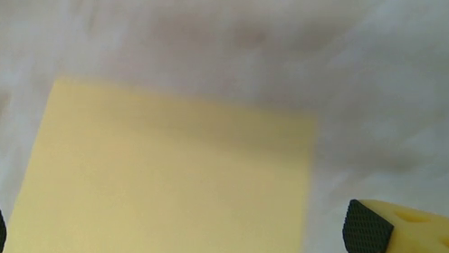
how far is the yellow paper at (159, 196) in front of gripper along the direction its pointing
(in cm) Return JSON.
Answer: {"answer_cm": 11.1}
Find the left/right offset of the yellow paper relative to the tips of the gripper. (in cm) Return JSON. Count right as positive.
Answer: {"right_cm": -0.9}
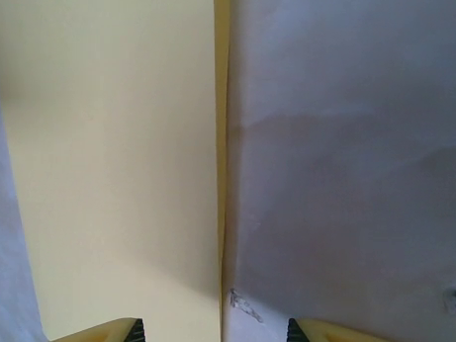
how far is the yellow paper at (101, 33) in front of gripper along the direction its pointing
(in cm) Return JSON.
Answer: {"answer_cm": 4.7}
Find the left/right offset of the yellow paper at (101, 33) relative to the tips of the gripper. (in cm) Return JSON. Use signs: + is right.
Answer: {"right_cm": -3.2}
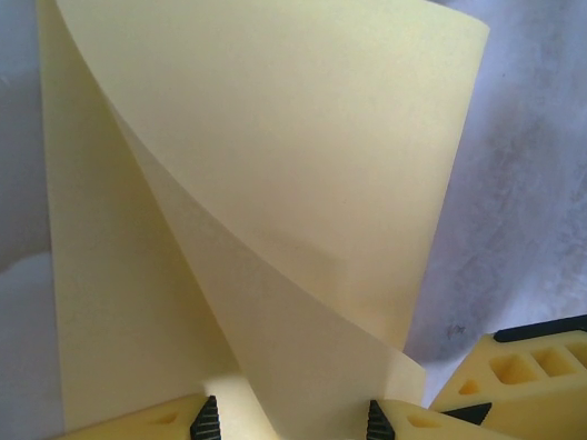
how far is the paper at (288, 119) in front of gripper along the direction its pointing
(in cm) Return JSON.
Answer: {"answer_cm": 2.0}
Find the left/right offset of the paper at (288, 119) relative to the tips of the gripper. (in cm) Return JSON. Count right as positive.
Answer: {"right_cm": -0.1}
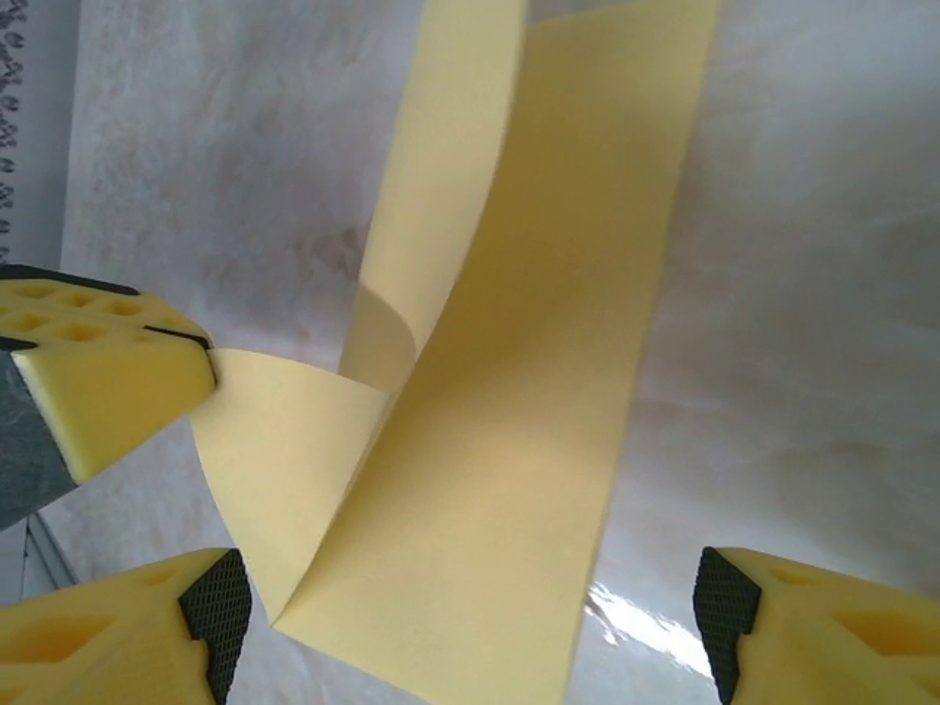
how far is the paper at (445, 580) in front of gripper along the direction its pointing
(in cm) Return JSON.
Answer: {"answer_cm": 5.8}
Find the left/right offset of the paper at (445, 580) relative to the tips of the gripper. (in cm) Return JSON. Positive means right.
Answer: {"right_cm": -0.8}
